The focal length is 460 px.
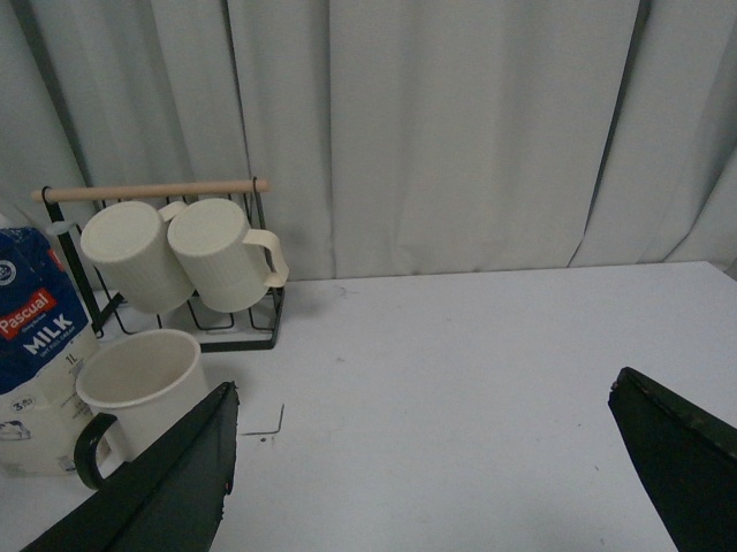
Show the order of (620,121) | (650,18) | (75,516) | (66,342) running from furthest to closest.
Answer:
(620,121) → (650,18) → (66,342) → (75,516)

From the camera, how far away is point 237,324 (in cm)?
55.2

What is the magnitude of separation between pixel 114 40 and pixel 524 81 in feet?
1.38

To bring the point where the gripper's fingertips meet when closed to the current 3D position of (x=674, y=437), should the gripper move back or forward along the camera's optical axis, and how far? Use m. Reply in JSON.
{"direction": "back", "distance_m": 0.020}

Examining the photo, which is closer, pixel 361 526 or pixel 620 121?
pixel 361 526

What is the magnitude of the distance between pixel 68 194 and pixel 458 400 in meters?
0.46

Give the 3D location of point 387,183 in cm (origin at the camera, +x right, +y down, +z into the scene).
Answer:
(2.2, -12.0, 56.1)

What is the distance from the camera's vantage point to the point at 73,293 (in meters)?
0.35

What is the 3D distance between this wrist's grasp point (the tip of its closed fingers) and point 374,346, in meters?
0.43

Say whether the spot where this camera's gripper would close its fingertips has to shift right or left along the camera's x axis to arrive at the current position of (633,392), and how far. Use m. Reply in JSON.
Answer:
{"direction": "right", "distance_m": 0.046}

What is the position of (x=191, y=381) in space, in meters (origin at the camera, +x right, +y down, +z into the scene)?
(-0.143, 0.081, 0.368)

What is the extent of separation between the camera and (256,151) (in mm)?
515

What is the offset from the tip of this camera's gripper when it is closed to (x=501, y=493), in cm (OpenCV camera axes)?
(9.7, 14.7, 26.2)

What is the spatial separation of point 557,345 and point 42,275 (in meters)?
0.49

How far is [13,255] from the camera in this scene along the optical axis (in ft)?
0.97

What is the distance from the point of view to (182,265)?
0.44m

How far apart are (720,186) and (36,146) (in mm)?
826

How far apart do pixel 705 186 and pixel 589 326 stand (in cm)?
25.4

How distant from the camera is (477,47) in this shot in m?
0.47

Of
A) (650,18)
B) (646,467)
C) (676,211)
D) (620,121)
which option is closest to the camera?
(646,467)

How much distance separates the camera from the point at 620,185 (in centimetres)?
57.7

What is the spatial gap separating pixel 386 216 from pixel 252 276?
202 mm

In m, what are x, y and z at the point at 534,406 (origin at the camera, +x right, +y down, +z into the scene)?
(0.160, 0.121, 0.443)

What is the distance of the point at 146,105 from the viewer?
485 mm

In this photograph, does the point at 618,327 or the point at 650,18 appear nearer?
the point at 650,18

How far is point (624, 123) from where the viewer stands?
1.724ft

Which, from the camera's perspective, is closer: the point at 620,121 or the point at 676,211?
the point at 620,121
